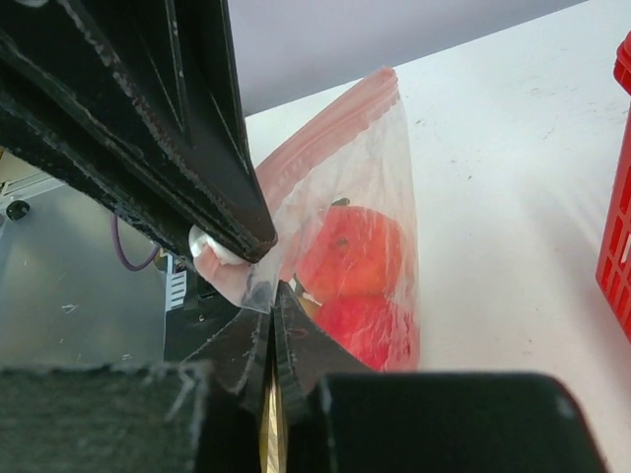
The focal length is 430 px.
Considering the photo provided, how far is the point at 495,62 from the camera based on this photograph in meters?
0.674

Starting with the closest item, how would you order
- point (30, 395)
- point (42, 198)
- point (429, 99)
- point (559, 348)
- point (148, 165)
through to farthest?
point (30, 395) < point (148, 165) < point (559, 348) < point (429, 99) < point (42, 198)

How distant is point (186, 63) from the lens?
0.367 ft

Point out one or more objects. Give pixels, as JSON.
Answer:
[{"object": "zipper strip", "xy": [321, 129]}]

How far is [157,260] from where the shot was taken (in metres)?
0.575

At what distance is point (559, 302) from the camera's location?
421 millimetres

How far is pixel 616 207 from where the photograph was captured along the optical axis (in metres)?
0.337

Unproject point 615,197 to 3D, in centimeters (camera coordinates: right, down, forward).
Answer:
(22.2, -2.9, 33.7)

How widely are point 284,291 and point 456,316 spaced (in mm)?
343

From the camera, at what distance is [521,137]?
564 millimetres

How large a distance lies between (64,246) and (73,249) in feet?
0.077

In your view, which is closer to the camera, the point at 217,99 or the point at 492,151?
the point at 217,99

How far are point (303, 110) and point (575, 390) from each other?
0.537 metres

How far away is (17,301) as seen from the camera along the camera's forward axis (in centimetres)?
59.5

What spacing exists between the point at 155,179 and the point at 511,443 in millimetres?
83

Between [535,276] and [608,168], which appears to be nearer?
[535,276]

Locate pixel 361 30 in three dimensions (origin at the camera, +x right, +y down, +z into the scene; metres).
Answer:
(0.075, -0.348, 0.727)

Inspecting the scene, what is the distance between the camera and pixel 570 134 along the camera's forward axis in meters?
0.550
